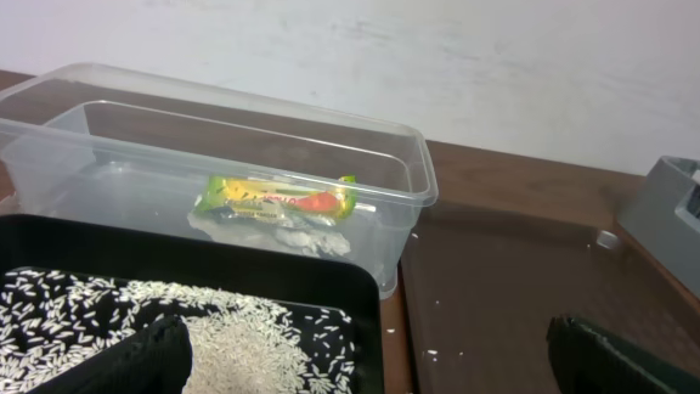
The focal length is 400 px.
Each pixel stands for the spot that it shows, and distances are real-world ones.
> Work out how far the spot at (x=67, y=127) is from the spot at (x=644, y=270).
59.4 cm
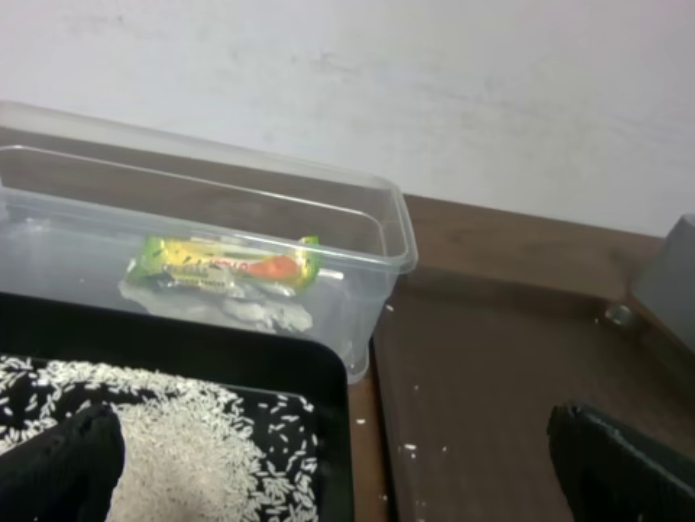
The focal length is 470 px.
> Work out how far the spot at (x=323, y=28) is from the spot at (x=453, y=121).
19.5 cm
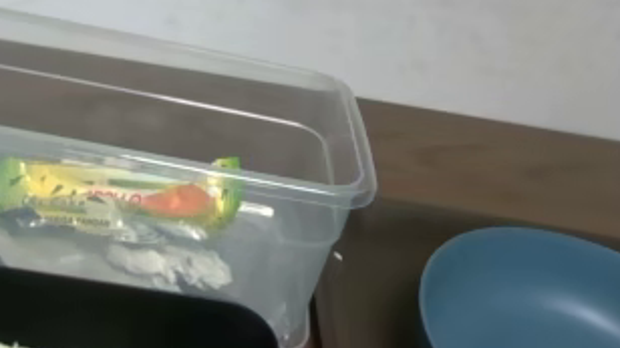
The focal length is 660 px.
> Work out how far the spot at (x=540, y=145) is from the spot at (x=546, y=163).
4.0 cm
